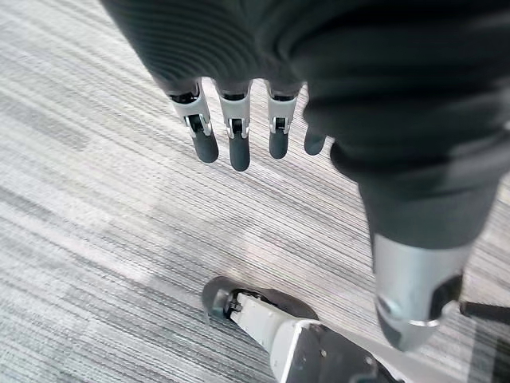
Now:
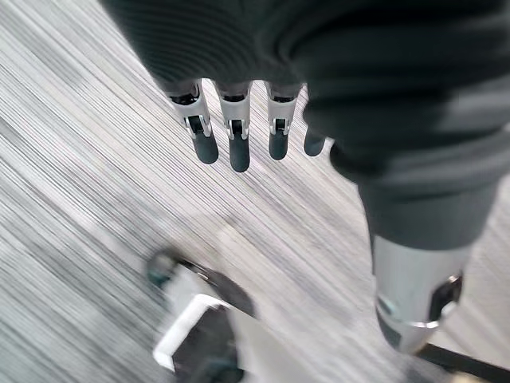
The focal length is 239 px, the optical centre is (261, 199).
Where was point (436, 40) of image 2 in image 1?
on the gripper
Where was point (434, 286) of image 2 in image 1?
on the gripper
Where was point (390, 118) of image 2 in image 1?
on the gripper
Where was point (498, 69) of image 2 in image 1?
on the gripper
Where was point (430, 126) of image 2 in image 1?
on the gripper
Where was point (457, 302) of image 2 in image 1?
on the gripper
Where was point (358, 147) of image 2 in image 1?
on the gripper
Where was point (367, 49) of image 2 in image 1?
on the gripper
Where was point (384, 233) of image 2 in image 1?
on the gripper
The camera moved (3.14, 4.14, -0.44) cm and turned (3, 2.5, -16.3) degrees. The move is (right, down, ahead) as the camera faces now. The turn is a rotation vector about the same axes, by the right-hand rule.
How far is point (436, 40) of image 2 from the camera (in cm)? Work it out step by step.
Match in image 1: it moves with the camera, so can't triangulate
Depth by eye: about 3.7 cm
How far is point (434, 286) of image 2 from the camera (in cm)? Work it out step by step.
Match in image 1: it moves with the camera, so can't triangulate
Depth by eye: about 6.2 cm
